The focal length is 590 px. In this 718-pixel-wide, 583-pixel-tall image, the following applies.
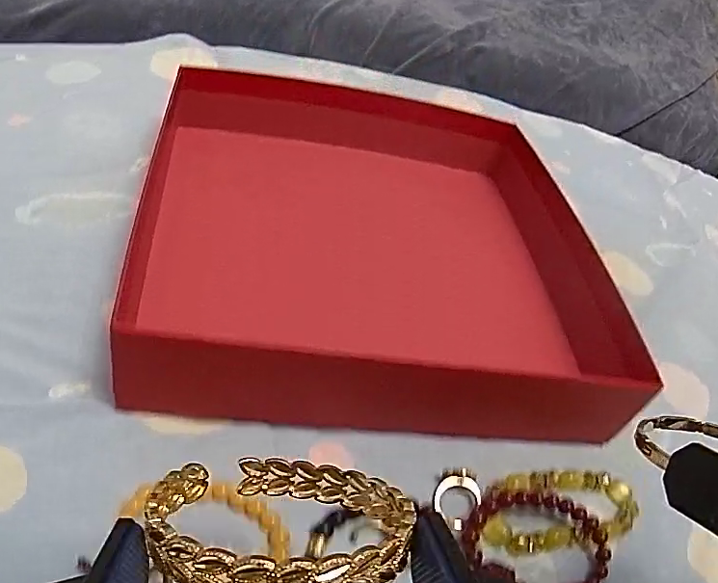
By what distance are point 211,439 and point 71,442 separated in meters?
0.057

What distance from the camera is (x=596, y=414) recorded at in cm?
26.0

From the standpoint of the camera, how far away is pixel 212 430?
0.229 meters

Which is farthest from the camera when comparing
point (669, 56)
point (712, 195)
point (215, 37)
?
point (669, 56)

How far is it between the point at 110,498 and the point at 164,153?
19.8 centimetres

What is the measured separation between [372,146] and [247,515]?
29.1 cm

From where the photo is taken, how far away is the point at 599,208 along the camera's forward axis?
482 mm

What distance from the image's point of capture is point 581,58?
106.2 cm

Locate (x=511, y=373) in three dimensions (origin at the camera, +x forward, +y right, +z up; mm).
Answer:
(228, 61, -31)

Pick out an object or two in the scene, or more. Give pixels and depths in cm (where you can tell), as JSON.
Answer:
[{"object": "red bead bracelet", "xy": [540, 566]}, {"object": "gold leaf bracelet", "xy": [284, 551]}, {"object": "small ring", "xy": [458, 493]}, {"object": "red box", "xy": [371, 392], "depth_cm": 22.8}]

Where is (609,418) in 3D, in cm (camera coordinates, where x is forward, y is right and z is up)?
(26.5, 12.3, -5.7)

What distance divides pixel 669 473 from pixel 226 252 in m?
0.237

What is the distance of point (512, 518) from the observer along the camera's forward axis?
237 millimetres

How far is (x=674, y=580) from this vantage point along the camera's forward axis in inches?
9.21

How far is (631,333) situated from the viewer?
28.0 cm

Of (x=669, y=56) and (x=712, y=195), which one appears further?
(x=669, y=56)

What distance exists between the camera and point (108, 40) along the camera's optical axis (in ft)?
2.663

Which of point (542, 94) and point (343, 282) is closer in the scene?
point (343, 282)
